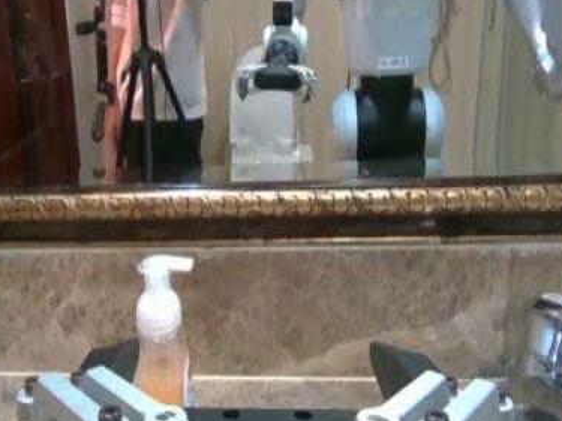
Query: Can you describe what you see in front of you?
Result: I see a marbled tan wall below a mirror with an ornate gold and dark frame, and a pump bottle with a white top and orange liquid stands at the left. A shiny metal fixture is partly visible at the right edge, and my gripper's jaws are at the bottom. The mirror reflects robotic equipment, a tripod and part of a person.
Query: If I'm looking through this camera, how far away is the orange soap pump bottle at (161, 336)?
Result: ~46.2 cm.
Query: From the camera, how far is the point at (95, 333)?
Result: ~58.8 cm.
Query: Need to know how much deeper the point at (194, 12) is than the point at (261, 286).
Result: ~117.9 cm.
Query: Work out how far the orange soap pump bottle at (161, 336) is from the point at (399, 256).
Result: ~27.6 cm.
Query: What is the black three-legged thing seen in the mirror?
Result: It looks like a tripod, standing in front of a person.
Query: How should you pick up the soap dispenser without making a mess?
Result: Grip it gently around the body and keep it upright, without pressing down on the pump head.
